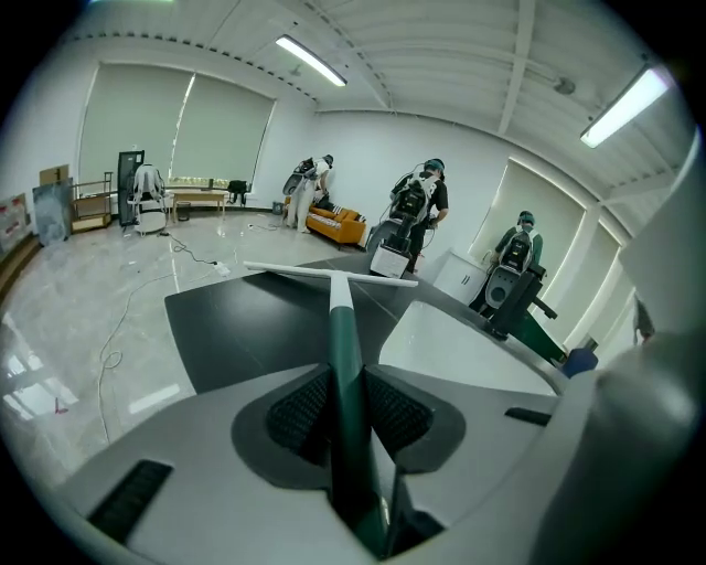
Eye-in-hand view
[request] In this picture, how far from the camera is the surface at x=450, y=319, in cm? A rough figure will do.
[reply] Somewhere near 32 centimeters.
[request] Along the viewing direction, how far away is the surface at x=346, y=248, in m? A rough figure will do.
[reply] 3.19 meters or so.
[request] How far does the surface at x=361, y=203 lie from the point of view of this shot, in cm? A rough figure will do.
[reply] The depth is 323 centimeters.
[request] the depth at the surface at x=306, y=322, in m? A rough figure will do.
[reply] Looks like 0.18 meters.
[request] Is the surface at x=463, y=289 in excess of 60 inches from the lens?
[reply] yep
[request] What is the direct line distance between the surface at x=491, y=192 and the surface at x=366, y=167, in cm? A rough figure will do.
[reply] Approximately 234 centimeters.
